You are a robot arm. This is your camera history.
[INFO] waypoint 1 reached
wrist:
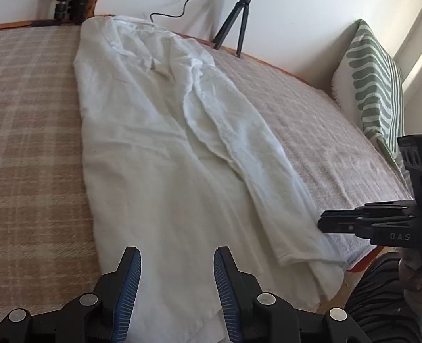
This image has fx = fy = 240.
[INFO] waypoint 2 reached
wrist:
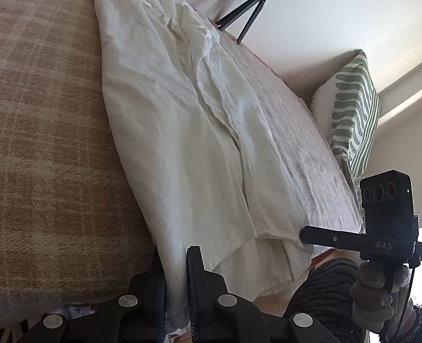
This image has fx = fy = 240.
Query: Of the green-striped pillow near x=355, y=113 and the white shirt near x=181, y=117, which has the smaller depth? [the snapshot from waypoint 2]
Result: The white shirt.
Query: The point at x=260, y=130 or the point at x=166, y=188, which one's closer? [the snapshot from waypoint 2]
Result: The point at x=166, y=188.
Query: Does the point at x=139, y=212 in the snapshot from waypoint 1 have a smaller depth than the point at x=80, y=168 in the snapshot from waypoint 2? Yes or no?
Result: No.
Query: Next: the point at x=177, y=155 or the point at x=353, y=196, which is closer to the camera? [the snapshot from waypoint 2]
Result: The point at x=177, y=155.
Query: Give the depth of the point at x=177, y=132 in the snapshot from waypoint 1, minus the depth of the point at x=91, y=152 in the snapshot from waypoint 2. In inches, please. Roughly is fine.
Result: 4 inches.
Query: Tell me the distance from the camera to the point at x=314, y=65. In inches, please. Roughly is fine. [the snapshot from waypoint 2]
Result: 34 inches.
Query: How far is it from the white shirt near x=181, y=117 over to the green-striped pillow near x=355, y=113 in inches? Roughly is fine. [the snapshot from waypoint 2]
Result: 36 inches.
